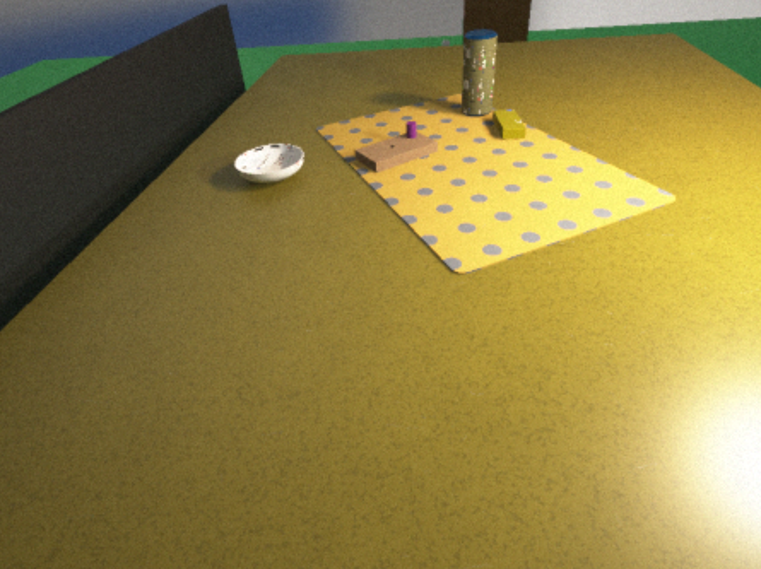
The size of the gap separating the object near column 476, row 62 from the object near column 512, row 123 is 2.2 centimetres.
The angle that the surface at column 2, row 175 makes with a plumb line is 0°.
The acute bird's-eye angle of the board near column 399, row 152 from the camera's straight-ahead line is 60°.
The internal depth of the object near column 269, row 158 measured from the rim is 2.4 centimetres.
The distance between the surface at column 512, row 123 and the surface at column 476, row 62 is 12.3 centimetres.
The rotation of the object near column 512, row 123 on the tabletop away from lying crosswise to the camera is 90°.
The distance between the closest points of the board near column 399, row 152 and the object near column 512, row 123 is 10.7 centimetres.
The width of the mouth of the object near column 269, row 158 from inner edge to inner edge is 10.0 centimetres.
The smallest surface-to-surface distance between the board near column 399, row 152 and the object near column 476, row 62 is 13.0 centimetres.
